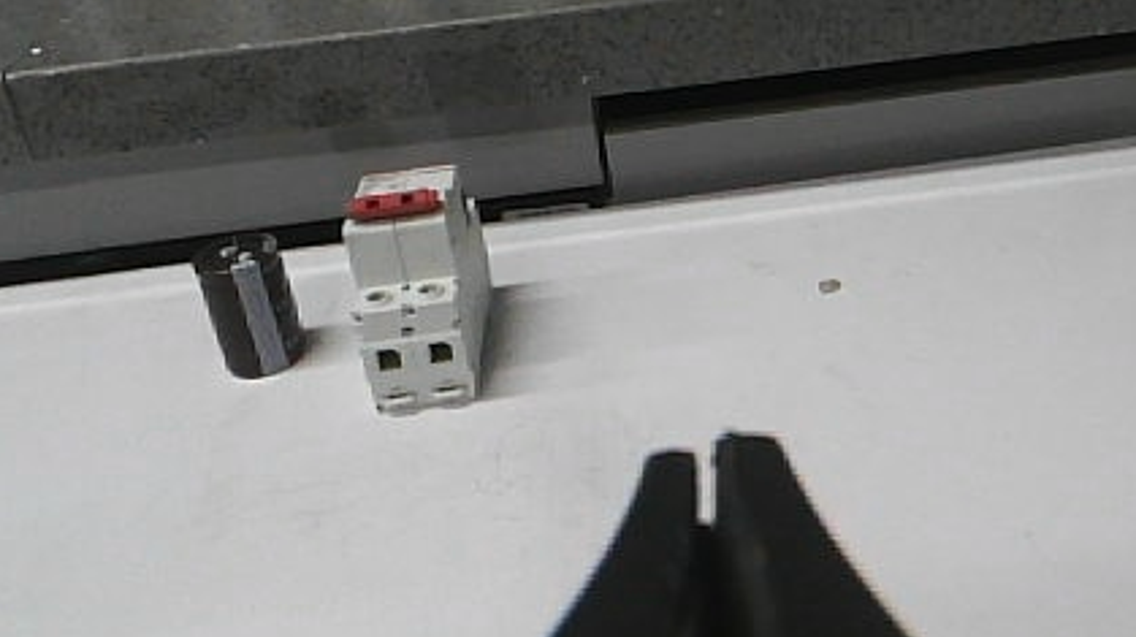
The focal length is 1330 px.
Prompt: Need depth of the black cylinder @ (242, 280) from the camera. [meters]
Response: The black cylinder @ (242, 280) lies at roughly 0.474 m from the camera.

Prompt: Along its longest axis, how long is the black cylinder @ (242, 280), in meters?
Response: Taking its longest dimension, the black cylinder @ (242, 280) measures about 0.052 m.

